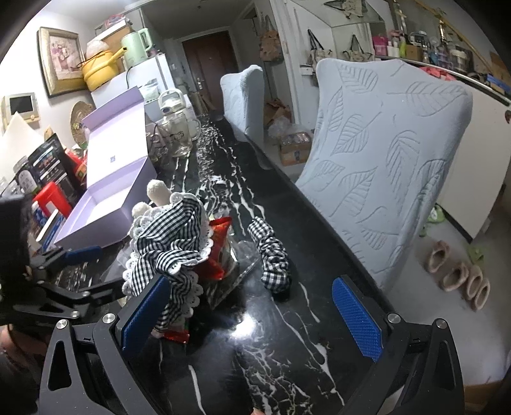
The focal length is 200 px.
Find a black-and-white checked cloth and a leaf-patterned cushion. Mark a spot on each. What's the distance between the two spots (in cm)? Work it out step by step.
Black-and-white checked cloth: pixel (275, 280), depth ≈ 16.1 cm
Leaf-patterned cushion: pixel (391, 125), depth ≈ 30.2 cm
Offset in the image plane ≈ 36.7 cm
Depth offset = 30.2 − 16.1 = 14.1 cm
Distance = √(offset in the image plane² + depth offset²) = √(36.7² + 14.1²) = 39.3 cm
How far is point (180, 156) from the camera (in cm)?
51.8
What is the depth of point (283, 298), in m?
0.172
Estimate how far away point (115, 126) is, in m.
0.436
